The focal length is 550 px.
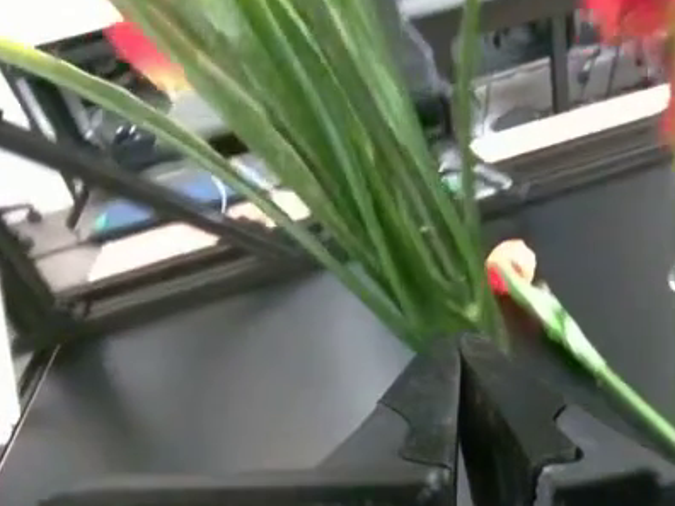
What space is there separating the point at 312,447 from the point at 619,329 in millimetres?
216

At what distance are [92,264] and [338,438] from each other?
1.329 ft

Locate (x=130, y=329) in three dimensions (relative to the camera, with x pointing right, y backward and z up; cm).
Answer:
(-18.2, -52.1, -6.9)

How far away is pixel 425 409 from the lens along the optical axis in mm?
70

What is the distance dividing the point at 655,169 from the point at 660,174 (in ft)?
0.044

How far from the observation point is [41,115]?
10.035 feet

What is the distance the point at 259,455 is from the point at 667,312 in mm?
287

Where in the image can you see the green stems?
[437, 302]

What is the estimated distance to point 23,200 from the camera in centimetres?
333.5

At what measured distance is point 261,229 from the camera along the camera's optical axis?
0.513 m

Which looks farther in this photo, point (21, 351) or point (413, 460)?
point (21, 351)

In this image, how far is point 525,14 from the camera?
76.0cm

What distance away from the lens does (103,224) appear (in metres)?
2.977

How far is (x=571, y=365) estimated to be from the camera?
337mm

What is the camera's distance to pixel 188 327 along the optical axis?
0.498 m

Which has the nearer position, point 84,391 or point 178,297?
point 84,391

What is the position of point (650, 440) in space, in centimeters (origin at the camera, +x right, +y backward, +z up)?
(16.9, -27.7, -10.2)
